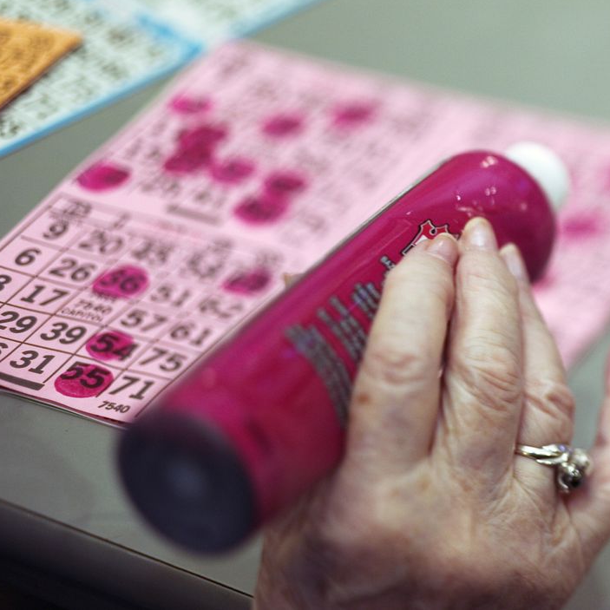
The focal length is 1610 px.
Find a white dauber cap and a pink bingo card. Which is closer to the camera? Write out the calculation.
White dauber cap: at (542, 169), depth ≈ 46.0 cm
Pink bingo card: at (278, 215), depth ≈ 50.8 cm
Comparison: 46.0 < 50.8
Answer: white dauber cap
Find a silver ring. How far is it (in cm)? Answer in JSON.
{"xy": [560, 462], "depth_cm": 42.7}
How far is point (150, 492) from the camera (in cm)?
35.1
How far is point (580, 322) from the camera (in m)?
0.516
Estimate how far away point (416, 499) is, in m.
0.385
